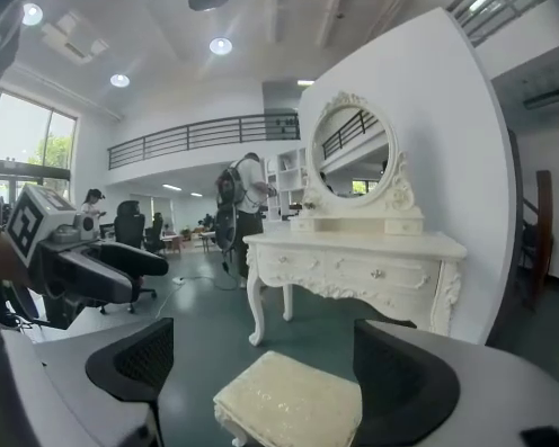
Is the surface at (211,366) more than 37 centimetres from where the picture was taken? Yes or no?
yes
Depth to the white dressing table at (358,269), please. [cm] Reply in plain English.
The white dressing table at (358,269) sits about 56.8 centimetres away.
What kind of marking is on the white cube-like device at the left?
A black-and-white square marker pattern
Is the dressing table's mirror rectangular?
No, the mirror is oval.
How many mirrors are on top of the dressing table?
There is one mirror.
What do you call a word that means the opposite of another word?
An antonym
